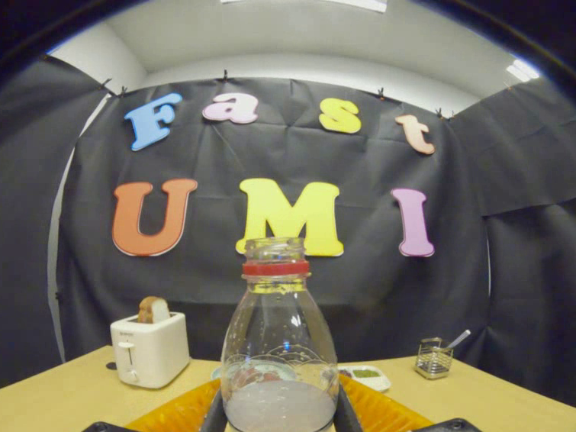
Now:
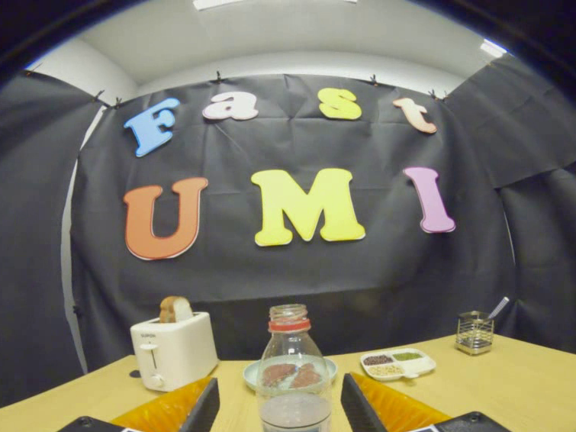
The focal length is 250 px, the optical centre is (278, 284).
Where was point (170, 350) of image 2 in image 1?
[146, 350]
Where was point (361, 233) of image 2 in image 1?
[339, 251]
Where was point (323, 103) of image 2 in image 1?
[324, 114]
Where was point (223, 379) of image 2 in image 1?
[192, 379]
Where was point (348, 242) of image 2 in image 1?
[325, 258]
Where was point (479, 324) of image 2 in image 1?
[439, 351]
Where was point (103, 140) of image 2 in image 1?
[102, 130]
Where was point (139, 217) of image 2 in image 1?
[127, 213]
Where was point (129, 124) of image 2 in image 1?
[129, 115]
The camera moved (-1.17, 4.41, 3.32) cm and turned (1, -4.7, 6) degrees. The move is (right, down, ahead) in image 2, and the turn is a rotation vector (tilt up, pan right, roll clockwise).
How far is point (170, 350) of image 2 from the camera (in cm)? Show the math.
Match in image 1: (146, 350)
Lens distortion: too large to triangulate
Depth by eye ≈ 42.8 cm
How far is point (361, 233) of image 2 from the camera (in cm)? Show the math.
Match in image 1: (339, 251)
Lens distortion: too large to triangulate
Depth by eye ≈ 72.4 cm
